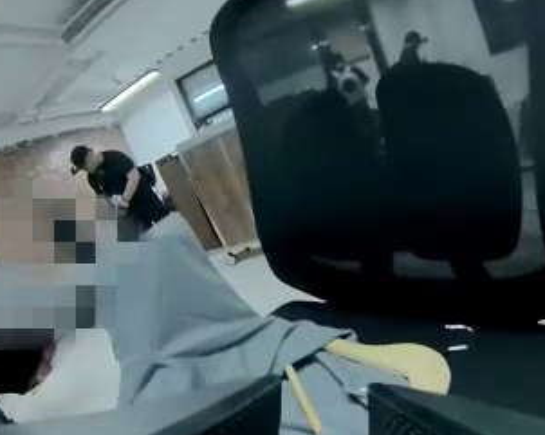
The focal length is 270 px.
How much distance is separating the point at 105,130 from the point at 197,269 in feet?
17.953

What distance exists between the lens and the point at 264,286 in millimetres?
1753

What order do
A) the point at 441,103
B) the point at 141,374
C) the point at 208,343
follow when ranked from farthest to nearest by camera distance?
1. the point at 208,343
2. the point at 141,374
3. the point at 441,103

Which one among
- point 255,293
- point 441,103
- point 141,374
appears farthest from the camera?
point 255,293

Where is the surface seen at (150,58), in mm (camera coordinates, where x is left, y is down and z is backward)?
(1919, -2439, -3895)

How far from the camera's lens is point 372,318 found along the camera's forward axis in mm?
371

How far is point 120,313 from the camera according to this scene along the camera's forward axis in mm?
317

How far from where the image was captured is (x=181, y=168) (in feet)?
6.864

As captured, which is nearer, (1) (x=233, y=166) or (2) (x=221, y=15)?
(2) (x=221, y=15)

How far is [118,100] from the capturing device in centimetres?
401.5

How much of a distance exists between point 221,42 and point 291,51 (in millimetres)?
163

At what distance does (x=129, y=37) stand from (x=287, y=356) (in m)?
3.996

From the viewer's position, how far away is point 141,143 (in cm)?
507.5

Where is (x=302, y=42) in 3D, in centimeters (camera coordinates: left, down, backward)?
(-3.2, -23.2, -33.2)

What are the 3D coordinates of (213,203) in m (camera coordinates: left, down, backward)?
(0.444, -0.111, -2.080)

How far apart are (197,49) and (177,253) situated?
476.2 centimetres

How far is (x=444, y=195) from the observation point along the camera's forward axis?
24.8 cm

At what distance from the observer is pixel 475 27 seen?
18.8 centimetres

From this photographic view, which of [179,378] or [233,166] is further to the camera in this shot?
[233,166]

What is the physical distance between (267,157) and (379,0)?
0.256 metres

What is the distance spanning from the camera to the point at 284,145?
391 millimetres

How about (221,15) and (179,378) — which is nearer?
(179,378)

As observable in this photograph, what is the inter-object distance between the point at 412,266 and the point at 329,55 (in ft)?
0.939
